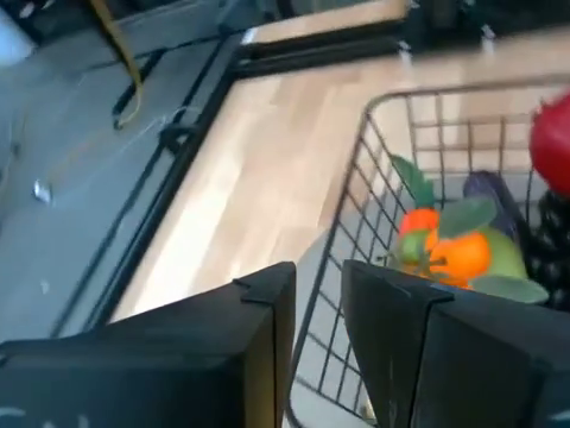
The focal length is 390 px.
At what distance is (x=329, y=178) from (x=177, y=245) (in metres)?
0.225

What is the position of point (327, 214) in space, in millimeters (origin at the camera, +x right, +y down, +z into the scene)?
(50, 1, 461)

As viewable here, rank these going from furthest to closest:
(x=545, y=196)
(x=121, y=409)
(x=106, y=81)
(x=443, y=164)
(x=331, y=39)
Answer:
(x=106, y=81) > (x=331, y=39) > (x=443, y=164) > (x=545, y=196) > (x=121, y=409)

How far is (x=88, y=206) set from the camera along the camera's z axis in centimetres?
221.4

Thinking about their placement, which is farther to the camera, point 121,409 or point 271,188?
point 271,188

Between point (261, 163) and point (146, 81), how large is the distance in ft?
8.903

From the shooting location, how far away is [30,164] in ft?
9.321

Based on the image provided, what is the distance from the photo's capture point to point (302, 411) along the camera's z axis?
1.159ft

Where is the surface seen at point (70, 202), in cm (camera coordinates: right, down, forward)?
(-130.5, -6.8, 231.8)

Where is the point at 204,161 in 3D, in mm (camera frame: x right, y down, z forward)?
(-128, -84, 613)

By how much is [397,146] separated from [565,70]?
0.205 metres

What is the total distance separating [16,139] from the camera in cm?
309.2

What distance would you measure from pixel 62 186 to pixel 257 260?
2477 mm

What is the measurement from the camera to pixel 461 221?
281 millimetres

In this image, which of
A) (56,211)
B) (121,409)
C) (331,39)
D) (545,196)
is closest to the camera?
(121,409)

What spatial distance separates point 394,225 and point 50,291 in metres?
2.004

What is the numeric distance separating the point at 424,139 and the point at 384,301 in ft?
1.412

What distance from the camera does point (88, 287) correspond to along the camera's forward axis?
1.810 metres

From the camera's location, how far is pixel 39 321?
180.6 cm

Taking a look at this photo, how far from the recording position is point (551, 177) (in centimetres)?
27.7

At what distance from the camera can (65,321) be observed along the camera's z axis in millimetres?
1718

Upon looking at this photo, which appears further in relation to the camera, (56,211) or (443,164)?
(56,211)

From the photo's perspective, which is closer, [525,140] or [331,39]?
[525,140]
